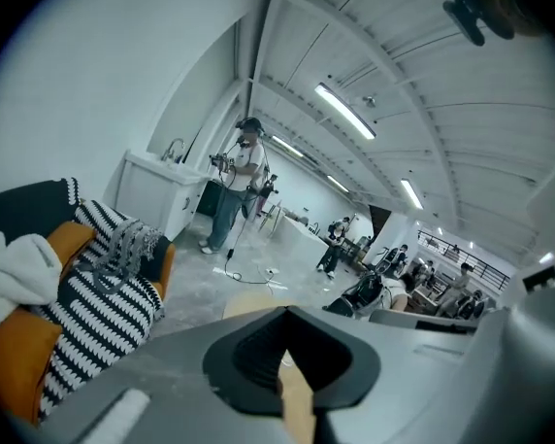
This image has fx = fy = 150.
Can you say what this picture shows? It is a wide-angle view over a grey surface, with a dark gripper at the bottom, a sofa with patterned fabric on the left, and several people in a large white room with a curved-looking ceiling.
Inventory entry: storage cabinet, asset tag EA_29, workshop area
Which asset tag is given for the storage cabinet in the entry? The storage cabinet's asset tag is EA_29.
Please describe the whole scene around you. You are in a bright, open indoor space with white walls and long ceiling lights. A sofa with orange cushions and a black-and-white zigzag throw is on the left, near a white cabinet with a tap. A person wearing a dark cap stands beyond it holding equipment, and more people are further back on the right.
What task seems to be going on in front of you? Unclear; people are handling equipment
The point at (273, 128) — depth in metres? Approximately 3.75 metres
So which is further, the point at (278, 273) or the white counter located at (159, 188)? The point at (278, 273)
